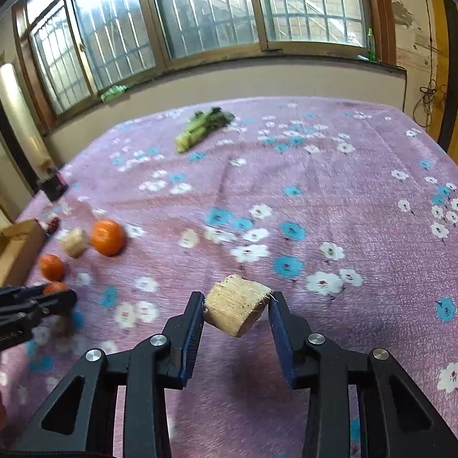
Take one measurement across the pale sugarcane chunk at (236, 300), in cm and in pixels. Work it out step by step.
Real size ≈ 3.0 cm
Endpoints: (220, 329), (249, 280)
Size in pixels = √((249 − 220)² + (329 − 280)²) = 57 px
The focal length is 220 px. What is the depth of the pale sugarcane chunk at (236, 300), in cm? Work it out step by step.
Depth = focal length × real size / size in pixels = 220 × 3.0 / 57 = 11.6 cm
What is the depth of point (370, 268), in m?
0.151
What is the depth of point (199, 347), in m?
0.136
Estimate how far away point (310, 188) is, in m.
0.225
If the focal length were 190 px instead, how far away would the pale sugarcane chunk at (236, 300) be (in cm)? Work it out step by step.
Depth = focal length × real size / size in pixels = 190 × 3.0 / 57 = 10.0 cm
